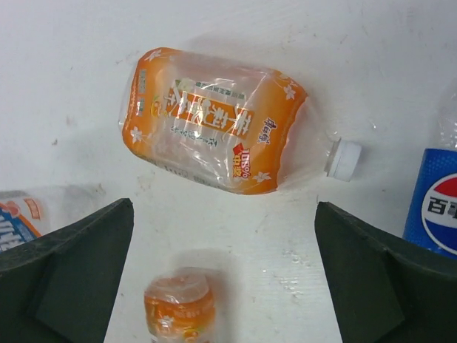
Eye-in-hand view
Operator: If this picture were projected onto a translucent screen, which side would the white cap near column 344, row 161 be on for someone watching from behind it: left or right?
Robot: left
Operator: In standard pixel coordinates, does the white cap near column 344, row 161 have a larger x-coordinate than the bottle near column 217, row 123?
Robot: yes
